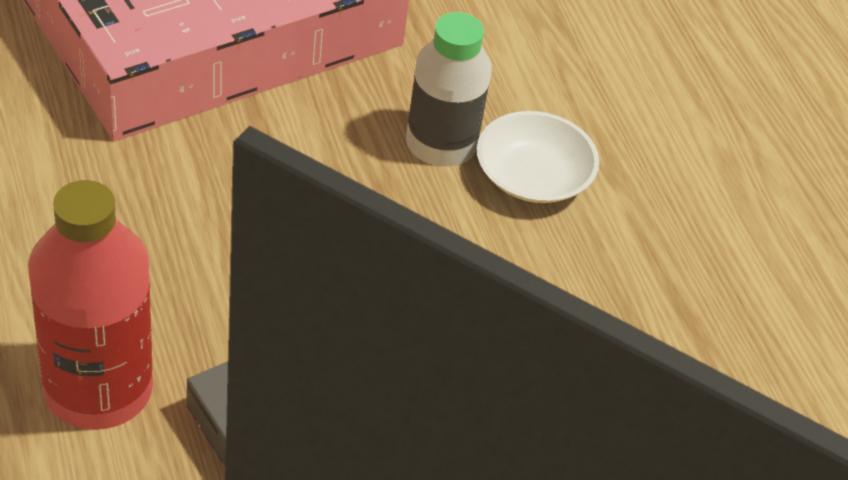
Give the depth of the bowl at (537, 156) relative to the camera. No need to be exact.
=> ~42 inches
What's the distance from my viewpoint to the bottle at (92, 311)? No need to be exact.
=> ~33 inches
At what distance from the camera does the surface at (63, 270) appear? No need to be exact.
=> ~32 inches
